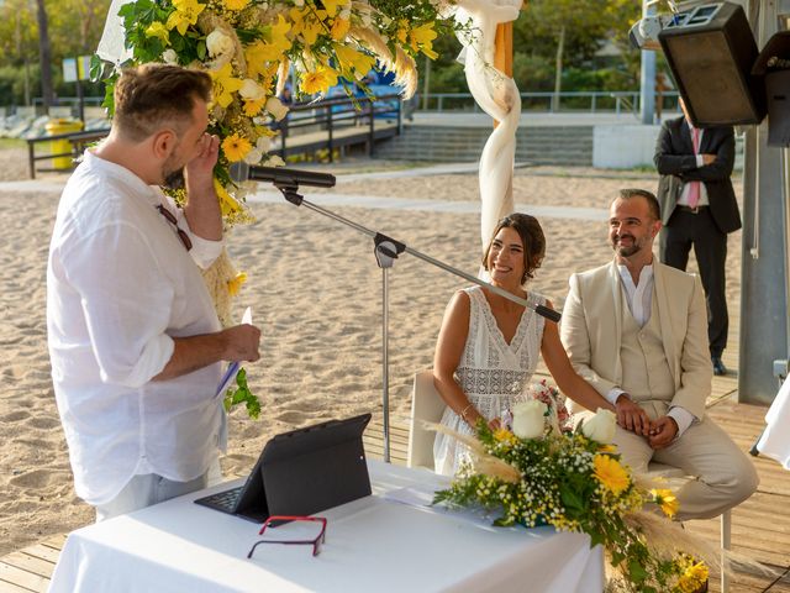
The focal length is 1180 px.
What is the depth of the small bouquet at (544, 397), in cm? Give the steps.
Edges: (501, 415), (569, 415)
True size across the line of sight ≈ 22.4 cm
Size in the image = 569 - 501 = 68 px
Distance = focal length × true size / size in the image = 1180 × 22.4 / 68 = 388.7 cm
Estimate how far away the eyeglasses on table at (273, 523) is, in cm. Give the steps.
Edges: (253, 542), (325, 540)
True size across the line of sight ≈ 15.9 cm
Size in the image = √((325 - 253)² + (542 - 540)²) = 72 px
Distance = focal length × true size / size in the image = 1180 × 15.9 / 72 = 260.6 cm
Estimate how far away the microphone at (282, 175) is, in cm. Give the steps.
Edges: (229, 171), (336, 181)
True size across the line of sight ≈ 27.7 cm
Size in the image = √((336 - 229)² + (181 - 171)²) = 107 px
Distance = focal length × true size / size in the image = 1180 × 27.7 / 107 = 305.5 cm
